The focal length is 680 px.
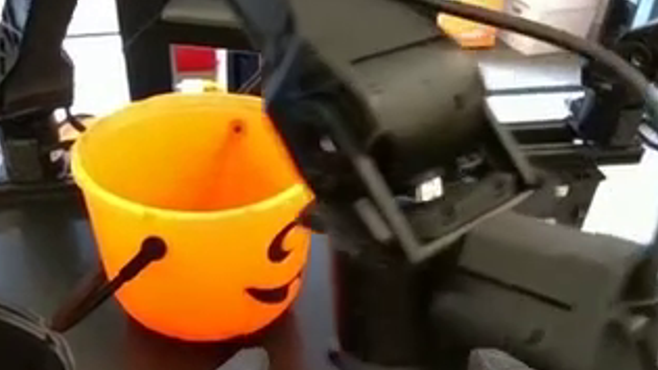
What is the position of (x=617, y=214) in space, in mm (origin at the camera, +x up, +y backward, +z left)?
(-96, -2161, -890)

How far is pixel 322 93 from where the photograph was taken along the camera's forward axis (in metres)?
0.262

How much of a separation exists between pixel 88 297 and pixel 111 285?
6.0 centimetres

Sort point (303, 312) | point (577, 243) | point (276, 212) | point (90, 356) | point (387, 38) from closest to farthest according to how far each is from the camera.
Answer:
point (577, 243) → point (387, 38) → point (276, 212) → point (90, 356) → point (303, 312)

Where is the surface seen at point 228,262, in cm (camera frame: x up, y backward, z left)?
(-4.9, -42.4, 6.4)

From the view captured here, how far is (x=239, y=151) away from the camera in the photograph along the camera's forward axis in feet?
1.769

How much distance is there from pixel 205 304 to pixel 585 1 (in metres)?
3.217

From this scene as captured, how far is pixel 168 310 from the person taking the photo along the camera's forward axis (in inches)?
17.83

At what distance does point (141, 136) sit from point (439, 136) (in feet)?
1.009

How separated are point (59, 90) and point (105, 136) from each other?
0.143 meters

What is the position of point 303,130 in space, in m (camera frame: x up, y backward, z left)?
(0.021, -0.271, 0.010)

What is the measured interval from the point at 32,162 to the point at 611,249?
0.544 metres

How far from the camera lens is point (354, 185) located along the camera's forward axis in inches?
10.04

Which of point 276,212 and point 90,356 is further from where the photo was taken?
point 90,356

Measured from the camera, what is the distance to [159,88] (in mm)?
1015

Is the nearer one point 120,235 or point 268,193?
point 120,235

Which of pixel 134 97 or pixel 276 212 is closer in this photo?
pixel 276 212

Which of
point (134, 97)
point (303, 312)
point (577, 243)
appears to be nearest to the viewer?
point (577, 243)

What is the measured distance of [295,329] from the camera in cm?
50.8

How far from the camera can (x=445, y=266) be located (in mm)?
258

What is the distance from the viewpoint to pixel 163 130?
518mm

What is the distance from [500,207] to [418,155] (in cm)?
3.8

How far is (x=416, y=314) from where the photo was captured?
0.858ft
